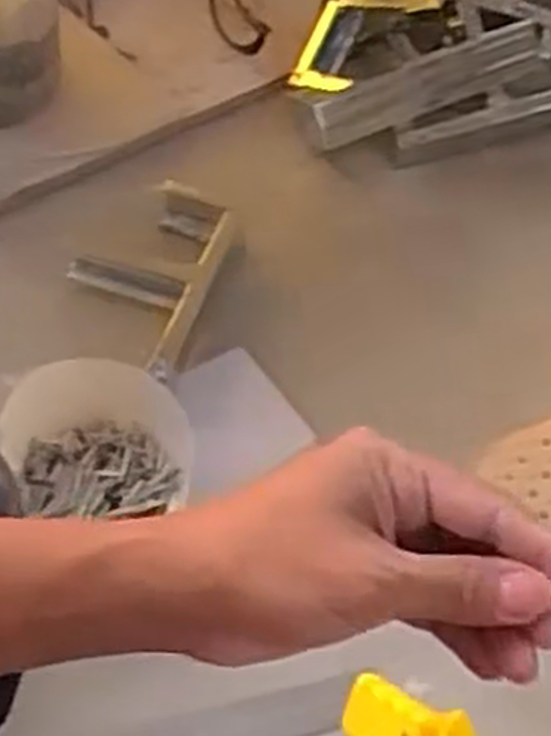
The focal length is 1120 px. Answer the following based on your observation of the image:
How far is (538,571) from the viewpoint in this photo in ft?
1.290

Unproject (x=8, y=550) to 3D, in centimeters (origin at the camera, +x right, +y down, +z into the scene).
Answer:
(-9.4, 6.4, 39.2)

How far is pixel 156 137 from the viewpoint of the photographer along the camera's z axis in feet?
3.727

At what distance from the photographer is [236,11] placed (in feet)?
3.976

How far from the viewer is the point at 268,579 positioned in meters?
0.378

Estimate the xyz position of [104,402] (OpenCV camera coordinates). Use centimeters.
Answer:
(-13.7, 2.7, 88.7)

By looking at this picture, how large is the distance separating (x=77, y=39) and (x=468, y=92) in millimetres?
412

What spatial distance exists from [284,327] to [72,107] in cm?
32.1

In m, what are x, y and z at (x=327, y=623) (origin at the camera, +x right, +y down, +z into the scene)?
(0.017, 0.085, 0.381)

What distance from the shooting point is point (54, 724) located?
0.792 meters

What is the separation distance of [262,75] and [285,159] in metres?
0.127

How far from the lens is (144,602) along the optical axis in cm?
38.5

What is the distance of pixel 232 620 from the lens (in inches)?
15.15

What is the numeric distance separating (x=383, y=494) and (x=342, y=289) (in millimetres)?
718

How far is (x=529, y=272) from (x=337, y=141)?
226mm

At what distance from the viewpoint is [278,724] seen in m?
0.816

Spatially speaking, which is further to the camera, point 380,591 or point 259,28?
point 259,28

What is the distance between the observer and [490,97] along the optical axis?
112.3cm

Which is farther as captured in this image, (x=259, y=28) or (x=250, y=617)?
(x=259, y=28)

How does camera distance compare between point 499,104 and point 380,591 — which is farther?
point 499,104

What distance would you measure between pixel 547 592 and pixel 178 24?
37.46 inches
